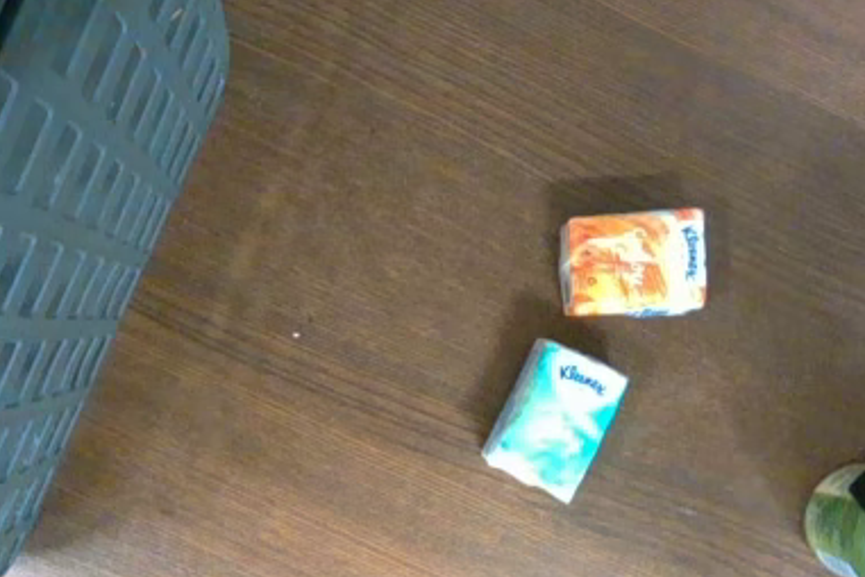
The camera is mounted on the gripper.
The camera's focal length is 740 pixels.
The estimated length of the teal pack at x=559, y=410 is 8 cm.
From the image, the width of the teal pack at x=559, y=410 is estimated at 5 cm.
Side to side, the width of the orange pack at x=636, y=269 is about 8 cm.
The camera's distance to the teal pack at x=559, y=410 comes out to 39 cm.
